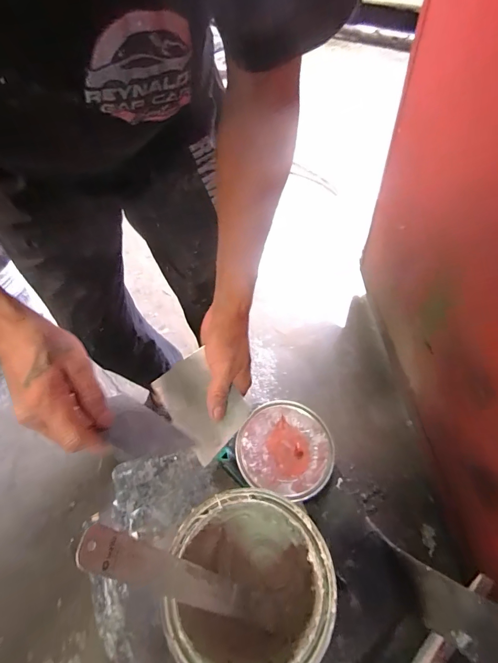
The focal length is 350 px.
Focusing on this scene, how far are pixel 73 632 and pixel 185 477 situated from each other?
1.855ft

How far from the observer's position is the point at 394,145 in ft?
2.943

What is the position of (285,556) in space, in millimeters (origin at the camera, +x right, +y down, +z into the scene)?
(51, 316, 491)

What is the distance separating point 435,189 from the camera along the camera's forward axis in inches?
29.10

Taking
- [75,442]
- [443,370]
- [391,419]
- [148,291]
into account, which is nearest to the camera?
[75,442]

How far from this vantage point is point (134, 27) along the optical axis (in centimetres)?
19.1

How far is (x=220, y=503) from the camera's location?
37.3 centimetres

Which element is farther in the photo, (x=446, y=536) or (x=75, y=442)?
(x=446, y=536)

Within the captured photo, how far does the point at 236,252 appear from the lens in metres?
0.412

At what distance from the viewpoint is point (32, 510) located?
0.946 meters

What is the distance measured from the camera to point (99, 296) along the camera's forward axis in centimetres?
60.4

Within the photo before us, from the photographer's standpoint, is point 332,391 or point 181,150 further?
point 332,391

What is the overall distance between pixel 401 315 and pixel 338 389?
0.967 ft

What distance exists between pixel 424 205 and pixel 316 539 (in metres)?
0.731

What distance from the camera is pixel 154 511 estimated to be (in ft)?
1.758

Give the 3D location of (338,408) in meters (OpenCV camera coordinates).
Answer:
(0.270, 0.233, 1.055)

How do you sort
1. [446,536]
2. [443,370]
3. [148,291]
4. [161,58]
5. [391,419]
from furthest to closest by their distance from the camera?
[148,291] → [391,419] → [446,536] → [443,370] → [161,58]

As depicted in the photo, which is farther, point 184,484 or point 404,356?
point 404,356

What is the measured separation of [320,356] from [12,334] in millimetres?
955

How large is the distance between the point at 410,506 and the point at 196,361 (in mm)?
793

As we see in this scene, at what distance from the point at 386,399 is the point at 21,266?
3.171ft

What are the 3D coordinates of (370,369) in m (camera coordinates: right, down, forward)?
(0.386, 0.122, 1.109)

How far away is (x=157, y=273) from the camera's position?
1.350 m
